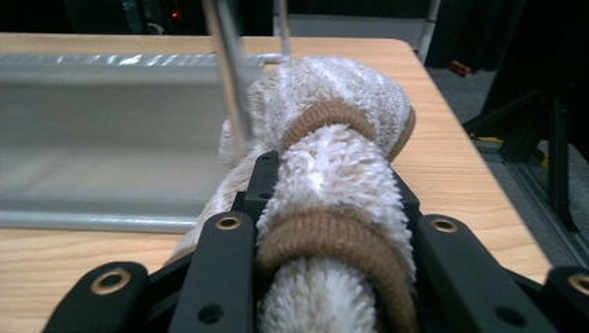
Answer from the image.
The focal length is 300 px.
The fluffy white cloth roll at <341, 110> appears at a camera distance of 0.094 metres.
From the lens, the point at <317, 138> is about 0.086 metres away.
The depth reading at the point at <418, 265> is 0.071 metres.
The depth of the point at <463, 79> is 1.763 metres.
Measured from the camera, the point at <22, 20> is 1.158 metres away.
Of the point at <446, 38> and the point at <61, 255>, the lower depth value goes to the point at <61, 255>.
